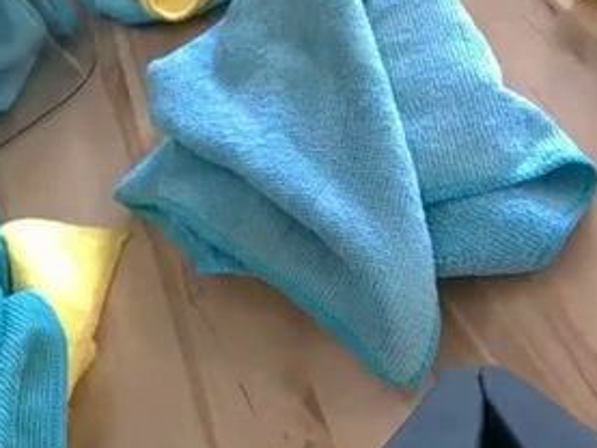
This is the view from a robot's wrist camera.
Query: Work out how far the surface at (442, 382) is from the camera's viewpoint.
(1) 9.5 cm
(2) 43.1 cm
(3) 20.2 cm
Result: (1) 9.5 cm
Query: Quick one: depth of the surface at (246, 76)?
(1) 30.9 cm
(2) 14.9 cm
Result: (1) 30.9 cm
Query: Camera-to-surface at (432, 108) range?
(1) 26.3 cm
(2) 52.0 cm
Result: (1) 26.3 cm
